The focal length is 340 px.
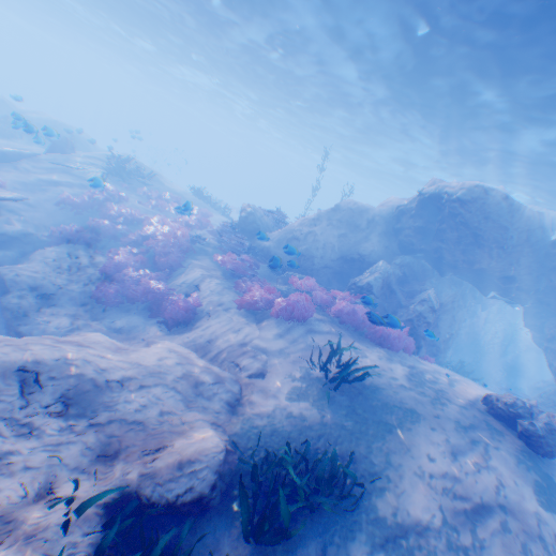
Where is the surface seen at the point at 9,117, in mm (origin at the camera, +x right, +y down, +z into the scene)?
(-18827, -11265, 26078)

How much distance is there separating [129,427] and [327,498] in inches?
134

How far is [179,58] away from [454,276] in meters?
33.1

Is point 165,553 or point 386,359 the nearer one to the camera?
point 165,553

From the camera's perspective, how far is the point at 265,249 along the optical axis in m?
15.6

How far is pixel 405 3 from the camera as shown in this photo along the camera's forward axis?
12085mm

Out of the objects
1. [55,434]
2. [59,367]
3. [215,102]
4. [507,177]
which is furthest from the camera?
[215,102]

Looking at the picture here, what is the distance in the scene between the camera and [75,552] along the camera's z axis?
152 inches

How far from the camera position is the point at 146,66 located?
46.8 meters

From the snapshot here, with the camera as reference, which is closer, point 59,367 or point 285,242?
point 59,367

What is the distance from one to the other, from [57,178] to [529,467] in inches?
874

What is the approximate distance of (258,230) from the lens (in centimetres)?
1691

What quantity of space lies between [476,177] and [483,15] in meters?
17.9

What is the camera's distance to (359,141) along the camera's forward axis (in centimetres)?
3264

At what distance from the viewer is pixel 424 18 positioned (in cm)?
1231

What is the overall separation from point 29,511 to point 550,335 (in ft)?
59.7

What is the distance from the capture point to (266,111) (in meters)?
39.1

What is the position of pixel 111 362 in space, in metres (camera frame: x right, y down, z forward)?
(-3.11, 1.61, 6.67)

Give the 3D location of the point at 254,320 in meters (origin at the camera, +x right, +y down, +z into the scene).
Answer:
(-0.71, 1.37, 10.88)

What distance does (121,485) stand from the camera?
4495mm

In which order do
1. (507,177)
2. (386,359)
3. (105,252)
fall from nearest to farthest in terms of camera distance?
(386,359)
(105,252)
(507,177)

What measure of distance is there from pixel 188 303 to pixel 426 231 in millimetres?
10624

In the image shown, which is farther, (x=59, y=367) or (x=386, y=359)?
(x=386, y=359)
